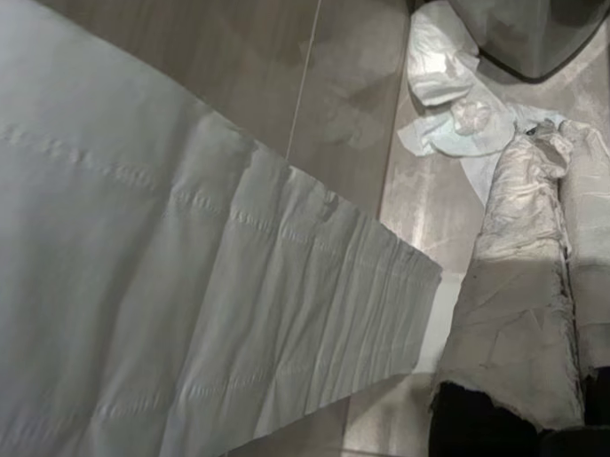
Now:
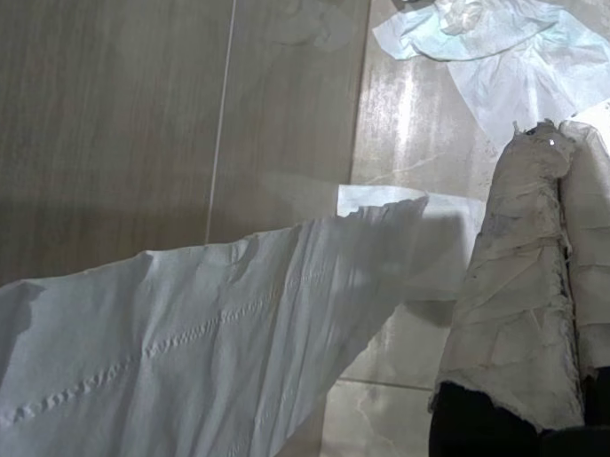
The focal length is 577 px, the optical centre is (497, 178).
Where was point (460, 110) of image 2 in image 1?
[470, 198]
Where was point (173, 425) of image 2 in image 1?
[283, 298]
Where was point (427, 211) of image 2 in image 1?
[440, 287]
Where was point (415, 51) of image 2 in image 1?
[432, 149]
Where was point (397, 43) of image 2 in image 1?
[417, 142]
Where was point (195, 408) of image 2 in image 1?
[294, 298]
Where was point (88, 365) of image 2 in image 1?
[263, 209]
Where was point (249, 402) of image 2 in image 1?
[317, 330]
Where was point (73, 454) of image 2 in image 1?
[248, 263]
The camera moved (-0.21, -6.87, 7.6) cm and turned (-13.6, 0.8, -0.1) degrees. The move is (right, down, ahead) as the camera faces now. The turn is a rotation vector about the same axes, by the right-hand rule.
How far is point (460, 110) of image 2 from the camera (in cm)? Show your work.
Same point in image 1: (470, 198)
Lens distortion: small
Without the rotation = (470, 198) rotated by (13.6, -0.8, 0.1) degrees = (461, 59)
Parallax in y = 59 - 110 = -51 px
Pixels from centre = 59 - 178 = -119 px
Depth = (focal length * move down - pixels from centre * move ahead) / parallax = (577 * (-6.87) - (-119) * 7.6) / (-51) = (-3963.99 - (-904.4)) / (-51) = -3059.59 / (-51) = 60.0 cm
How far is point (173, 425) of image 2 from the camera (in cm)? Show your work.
Same point in image 1: (283, 298)
Lens distortion: small
Without the rotation = (283, 298) rotated by (13.6, -0.8, 0.1) degrees = (278, 159)
Parallax in y = 159 - 425 = -266 px
Pixels from centre = 159 - 178 = -19 px
Depth = (focal length * move down - pixels from centre * move ahead) / parallax = (577 * (-6.87) - (-19) * 7.6) / (-266) = (-3963.99 - (-144.4)) / (-266) = -3819.59 / (-266) = 14.4 cm
